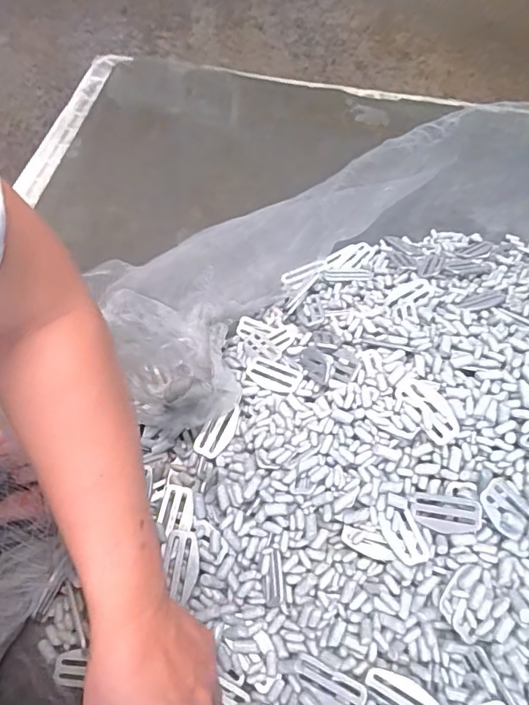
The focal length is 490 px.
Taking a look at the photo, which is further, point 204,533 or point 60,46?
point 60,46

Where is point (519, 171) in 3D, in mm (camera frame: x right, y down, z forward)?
(358, -253, 698)

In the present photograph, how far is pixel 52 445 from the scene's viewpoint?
0.940ft

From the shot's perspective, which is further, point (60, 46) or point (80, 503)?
point (60, 46)

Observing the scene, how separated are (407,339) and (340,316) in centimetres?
9.0

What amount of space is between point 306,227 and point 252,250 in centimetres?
8.0

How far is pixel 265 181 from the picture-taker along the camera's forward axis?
69.7 cm

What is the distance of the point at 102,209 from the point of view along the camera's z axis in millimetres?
670

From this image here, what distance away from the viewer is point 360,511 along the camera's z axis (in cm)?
40.3

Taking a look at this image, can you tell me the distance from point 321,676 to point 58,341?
0.316m

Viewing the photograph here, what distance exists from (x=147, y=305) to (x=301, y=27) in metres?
1.159

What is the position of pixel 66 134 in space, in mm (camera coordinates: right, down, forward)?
(-307, -337, 787)

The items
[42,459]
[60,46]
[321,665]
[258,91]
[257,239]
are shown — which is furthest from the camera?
[60,46]

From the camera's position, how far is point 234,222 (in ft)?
2.034

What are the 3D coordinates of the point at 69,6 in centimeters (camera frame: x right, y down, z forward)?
(-50.0, -88.6, 131.7)

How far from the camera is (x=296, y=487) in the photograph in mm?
413

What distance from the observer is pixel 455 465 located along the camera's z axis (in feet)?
1.312

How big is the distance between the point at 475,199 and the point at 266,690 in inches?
26.11

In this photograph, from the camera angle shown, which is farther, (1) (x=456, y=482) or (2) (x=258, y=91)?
(2) (x=258, y=91)

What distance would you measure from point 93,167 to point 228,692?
26.61 inches

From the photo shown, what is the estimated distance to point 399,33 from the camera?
49.92 inches

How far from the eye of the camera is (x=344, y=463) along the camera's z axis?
0.414 m

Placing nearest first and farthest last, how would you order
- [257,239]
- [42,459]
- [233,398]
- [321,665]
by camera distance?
[42,459] < [321,665] < [233,398] < [257,239]
